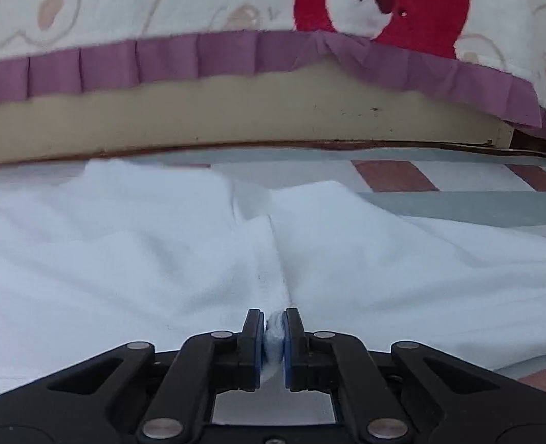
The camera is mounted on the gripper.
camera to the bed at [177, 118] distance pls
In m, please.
0.373 meters
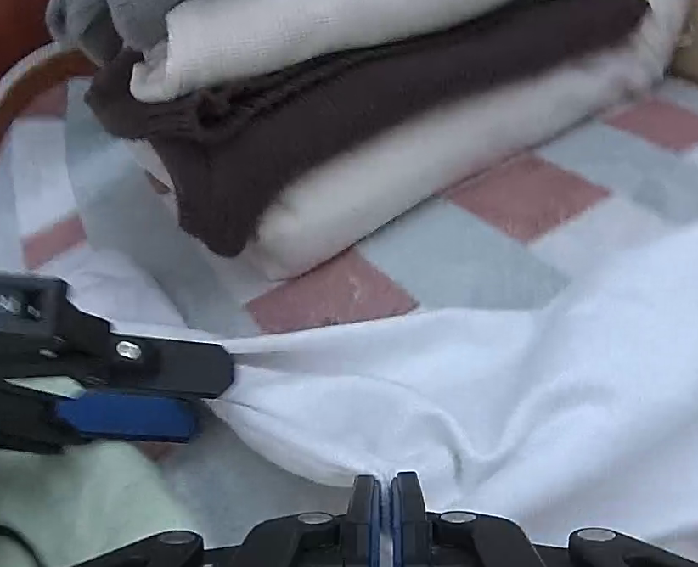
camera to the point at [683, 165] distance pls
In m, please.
0.347 meters
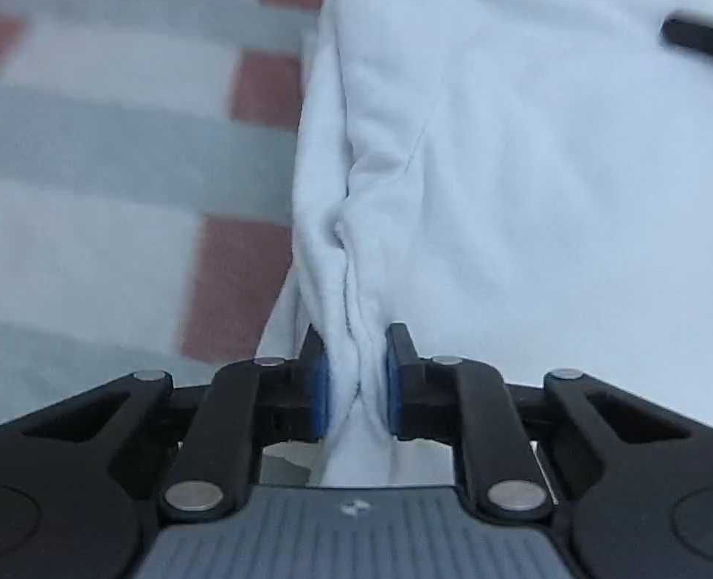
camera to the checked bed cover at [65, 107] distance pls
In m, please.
0.238 meters
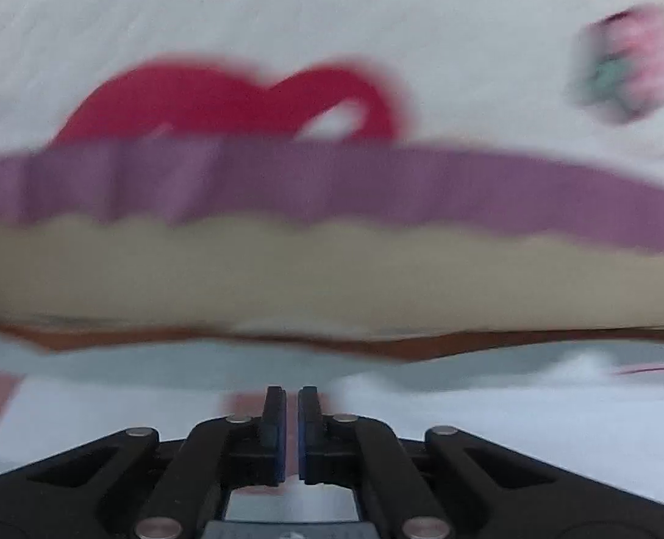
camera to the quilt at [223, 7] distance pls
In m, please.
0.184 meters
